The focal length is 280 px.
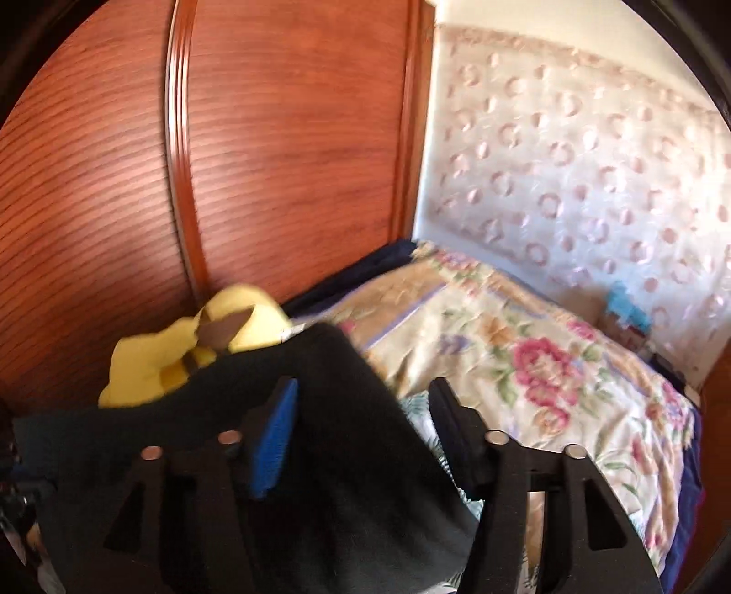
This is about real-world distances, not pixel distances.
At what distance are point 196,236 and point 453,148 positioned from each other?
146.1cm

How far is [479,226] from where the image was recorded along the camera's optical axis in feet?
4.903

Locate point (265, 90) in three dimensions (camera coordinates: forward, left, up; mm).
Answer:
(467, 213, 491)

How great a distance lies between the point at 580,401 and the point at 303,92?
1.132 m

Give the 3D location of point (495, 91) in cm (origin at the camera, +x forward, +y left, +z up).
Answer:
(107.3, -72.3, 119.0)

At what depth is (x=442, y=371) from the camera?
2.255 ft

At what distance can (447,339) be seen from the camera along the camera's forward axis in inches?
30.41

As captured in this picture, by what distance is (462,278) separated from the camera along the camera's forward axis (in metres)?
1.011

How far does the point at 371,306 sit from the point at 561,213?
3.763ft

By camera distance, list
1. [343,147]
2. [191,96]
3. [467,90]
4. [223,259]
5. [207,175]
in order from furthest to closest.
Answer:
[467,90] > [343,147] > [223,259] > [207,175] > [191,96]

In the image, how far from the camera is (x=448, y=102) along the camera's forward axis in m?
1.281

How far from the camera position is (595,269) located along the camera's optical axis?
109.3 centimetres

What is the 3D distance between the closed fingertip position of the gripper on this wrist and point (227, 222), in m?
0.594

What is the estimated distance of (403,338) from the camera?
74.6 centimetres

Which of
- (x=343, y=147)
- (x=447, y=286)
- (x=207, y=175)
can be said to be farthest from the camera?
(x=447, y=286)

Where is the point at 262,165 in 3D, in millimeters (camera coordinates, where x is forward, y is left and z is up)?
(577, 233, 343)

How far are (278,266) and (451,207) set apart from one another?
1216mm

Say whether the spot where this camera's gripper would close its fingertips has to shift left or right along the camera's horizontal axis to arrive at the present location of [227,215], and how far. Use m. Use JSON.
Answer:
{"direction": "left", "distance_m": 0.303}

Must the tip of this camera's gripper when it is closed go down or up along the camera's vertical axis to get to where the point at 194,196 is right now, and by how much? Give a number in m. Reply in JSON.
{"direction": "up", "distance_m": 0.278}

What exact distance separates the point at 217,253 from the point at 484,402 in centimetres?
72.7

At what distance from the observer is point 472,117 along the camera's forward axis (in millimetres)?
1239

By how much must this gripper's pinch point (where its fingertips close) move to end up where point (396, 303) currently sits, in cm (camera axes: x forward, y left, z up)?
(71.9, -10.3, 6.2)

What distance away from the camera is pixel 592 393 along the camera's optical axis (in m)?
0.655

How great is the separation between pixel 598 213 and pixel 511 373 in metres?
1.038

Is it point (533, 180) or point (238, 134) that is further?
point (533, 180)

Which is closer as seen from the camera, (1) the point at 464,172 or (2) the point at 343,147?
(2) the point at 343,147

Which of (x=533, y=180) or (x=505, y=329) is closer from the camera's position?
(x=505, y=329)
